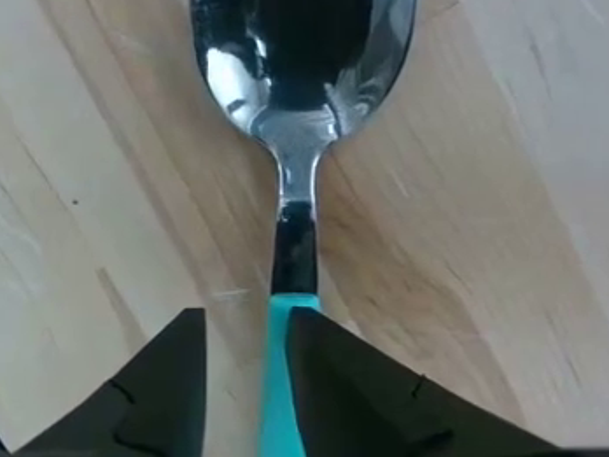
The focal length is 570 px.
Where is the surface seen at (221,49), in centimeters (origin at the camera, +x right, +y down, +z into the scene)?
(-1.5, -3.2, 10.2)

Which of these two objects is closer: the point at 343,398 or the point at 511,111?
the point at 343,398

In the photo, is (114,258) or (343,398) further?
(114,258)

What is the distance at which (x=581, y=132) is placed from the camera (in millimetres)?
110

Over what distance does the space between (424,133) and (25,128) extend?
0.265ft

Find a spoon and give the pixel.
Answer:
(300, 34)

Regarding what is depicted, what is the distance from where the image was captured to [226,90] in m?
0.105

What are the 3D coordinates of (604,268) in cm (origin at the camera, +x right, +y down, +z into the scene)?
(5.5, 0.8, 11.6)

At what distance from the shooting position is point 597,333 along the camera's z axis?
0.120 m

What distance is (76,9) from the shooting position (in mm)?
106

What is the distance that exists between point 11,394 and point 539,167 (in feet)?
0.420

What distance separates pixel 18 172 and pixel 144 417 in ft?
0.253

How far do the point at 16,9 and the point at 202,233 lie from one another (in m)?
0.059

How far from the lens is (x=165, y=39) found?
10.8 centimetres

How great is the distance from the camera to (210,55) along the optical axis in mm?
103

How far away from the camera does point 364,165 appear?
0.370 ft

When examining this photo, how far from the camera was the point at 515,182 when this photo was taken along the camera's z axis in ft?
0.369
